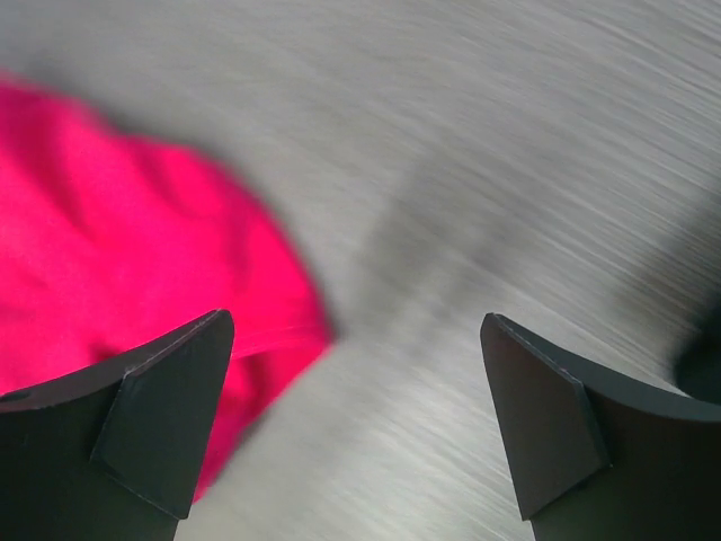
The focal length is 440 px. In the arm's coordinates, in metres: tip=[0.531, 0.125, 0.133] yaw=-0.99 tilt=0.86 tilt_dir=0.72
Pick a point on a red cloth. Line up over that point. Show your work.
Red cloth: pixel (131, 237)
Going straight down, the gripper lands at: (388, 296)
Error right in the picture ≈ -0.142 m
Error up in the picture ≈ 0.033 m
Picture right, in the arm's axes = (cos(yaw), sin(yaw)) = (cos(-0.99), sin(-0.99)) = (0.549, -0.836)
Picture up, in the arm's axes = (-sin(yaw), cos(yaw)) = (0.836, 0.549)
Move = error right * picture right + error up * picture up = -0.142 * (0.549, -0.836) + 0.033 * (0.836, 0.549) = (-0.050, 0.137) m
Target = tip + move = (0.531, 0.125) + (-0.050, 0.137) = (0.481, 0.262) m
Distance to move = sqrt((-0.050)^2 + 0.137^2) = 0.146 m
Lined up to begin with (within 0.02 m)? 0.146 >= 0.02, so no
